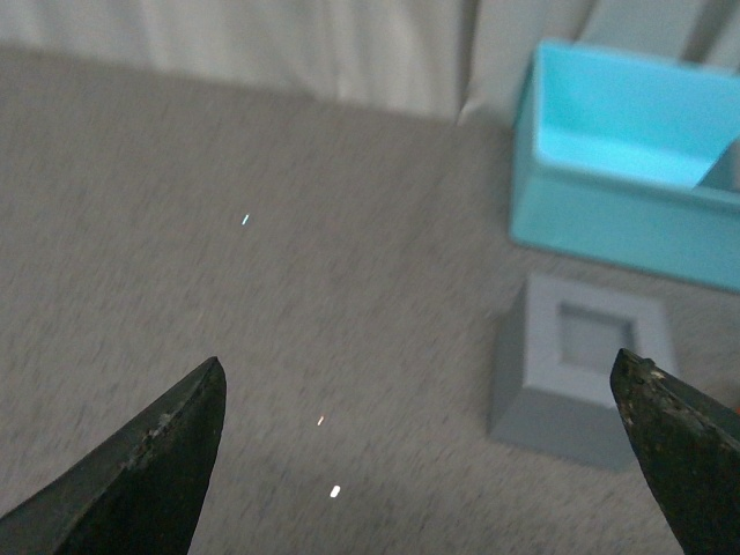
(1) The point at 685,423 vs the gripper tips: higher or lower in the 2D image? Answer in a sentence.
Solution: In the 2D image, the point at 685,423 appears lower than the gripper tips.
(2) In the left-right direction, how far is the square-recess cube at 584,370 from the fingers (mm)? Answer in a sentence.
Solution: The horizontal offset in the image from the tool tip to the square-recess cube at 584,370 is 120 mm right.
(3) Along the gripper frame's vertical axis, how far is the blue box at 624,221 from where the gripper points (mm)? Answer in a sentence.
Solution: For the arm to point straight at the blue box at 624,221, its up/down shift in gripper coordinates is 82 mm down.
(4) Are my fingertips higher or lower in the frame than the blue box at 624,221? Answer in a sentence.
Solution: In the frame, the fingertips appear lower than the blue box at 624,221.
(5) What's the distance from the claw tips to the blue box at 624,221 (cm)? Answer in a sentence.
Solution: The separation between the fingertips and the blue box at 624,221 measures 36.4 cm.
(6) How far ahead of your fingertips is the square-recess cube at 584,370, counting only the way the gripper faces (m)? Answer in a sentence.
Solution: The square-recess cube at 584,370 lies ahead of the gripper tips, along the gripper axis, by 0.136 m.
